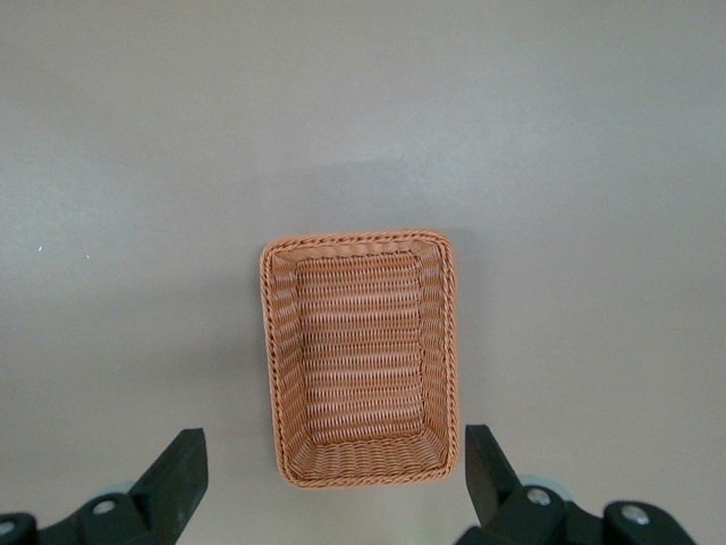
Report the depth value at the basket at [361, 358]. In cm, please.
about 62.2 cm
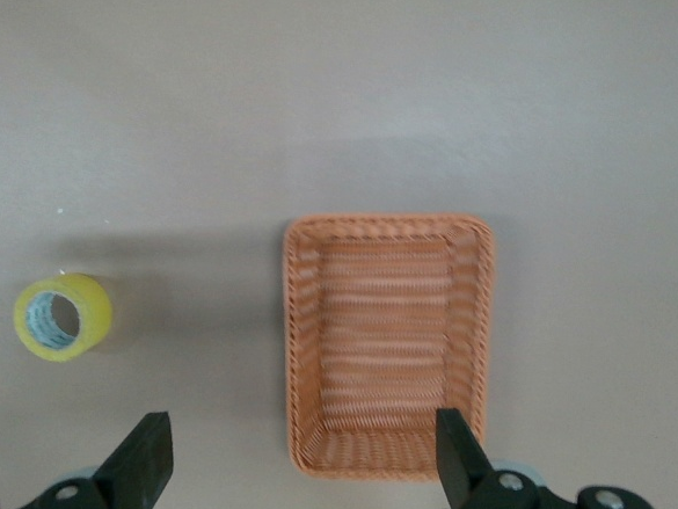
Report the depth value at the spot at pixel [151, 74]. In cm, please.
about 55.8 cm
